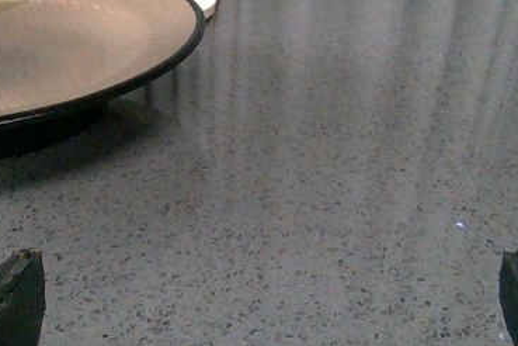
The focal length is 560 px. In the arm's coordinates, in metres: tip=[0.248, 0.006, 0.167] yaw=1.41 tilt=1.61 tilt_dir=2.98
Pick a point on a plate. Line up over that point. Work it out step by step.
Plate: at (91, 35)
Spot straight below the gripper: below the image
Offset right in the image ~ -0.085 m
Offset up in the image ~ 0.249 m
Image right, in the arm's axes = (cos(yaw), sin(yaw)) = (cos(1.41), sin(1.41)) = (0.160, 0.987)
Image up, in the arm's axes = (-sin(yaw), cos(yaw)) = (-0.987, 0.160)
Move = offset right * image right + offset up * image up = -0.085 * (0.160, 0.987) + 0.249 * (-0.987, 0.160) = (-0.259, -0.044) m
New position = tip + move = (0.248, 0.006) + (-0.259, -0.044) = (-0.011, -0.038) m
Distance to move = sqrt((-0.259)**2 + (-0.044)**2) = 0.263 m
Already lined up (within 0.02 m)? 0.263 >= 0.02, so no
